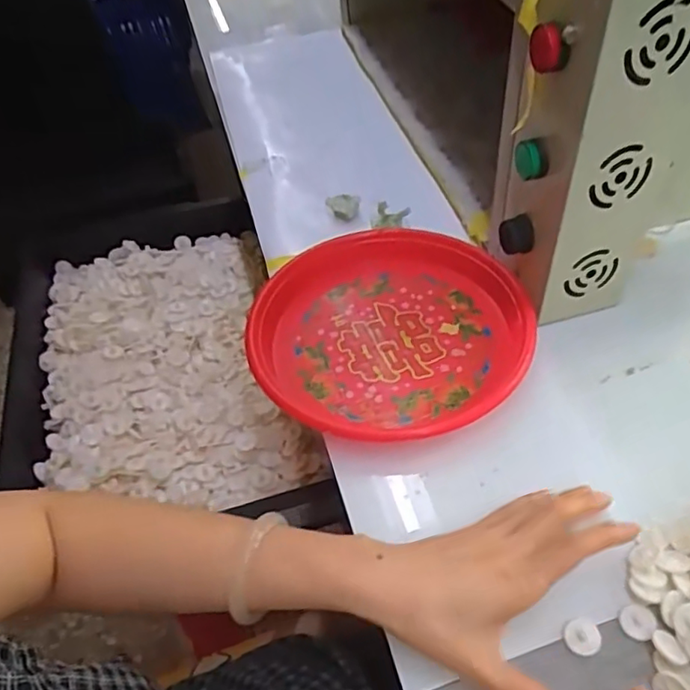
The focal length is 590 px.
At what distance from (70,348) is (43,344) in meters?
0.034

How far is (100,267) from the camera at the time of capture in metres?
0.845

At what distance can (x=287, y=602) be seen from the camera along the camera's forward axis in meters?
0.334

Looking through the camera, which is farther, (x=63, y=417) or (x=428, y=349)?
(x=63, y=417)

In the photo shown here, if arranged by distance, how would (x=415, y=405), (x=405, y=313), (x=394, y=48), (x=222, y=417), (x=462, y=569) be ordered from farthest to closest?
(x=394, y=48)
(x=222, y=417)
(x=405, y=313)
(x=415, y=405)
(x=462, y=569)

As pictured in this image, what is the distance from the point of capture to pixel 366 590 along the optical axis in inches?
12.73

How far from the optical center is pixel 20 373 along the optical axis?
72.7 cm

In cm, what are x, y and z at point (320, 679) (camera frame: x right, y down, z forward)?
(-1.9, 26.2, 44.4)

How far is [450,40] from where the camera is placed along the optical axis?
0.937 metres

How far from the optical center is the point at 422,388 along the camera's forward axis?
477 millimetres

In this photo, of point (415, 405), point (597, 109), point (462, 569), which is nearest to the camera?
point (462, 569)

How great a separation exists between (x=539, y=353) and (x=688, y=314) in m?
0.156

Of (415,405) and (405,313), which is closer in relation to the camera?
(415,405)

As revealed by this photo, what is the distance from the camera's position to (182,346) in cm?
72.9

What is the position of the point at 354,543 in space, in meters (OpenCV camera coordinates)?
(0.006, 0.120, 0.344)

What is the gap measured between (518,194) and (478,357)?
13.8 centimetres

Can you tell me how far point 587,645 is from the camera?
328 mm

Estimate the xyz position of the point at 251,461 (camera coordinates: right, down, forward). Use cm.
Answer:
(-9.3, 12.1, 60.5)

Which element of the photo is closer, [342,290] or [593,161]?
[593,161]

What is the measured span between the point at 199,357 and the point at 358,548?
17.12 inches

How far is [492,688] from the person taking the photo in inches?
12.27

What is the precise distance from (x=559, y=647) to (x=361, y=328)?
302 millimetres
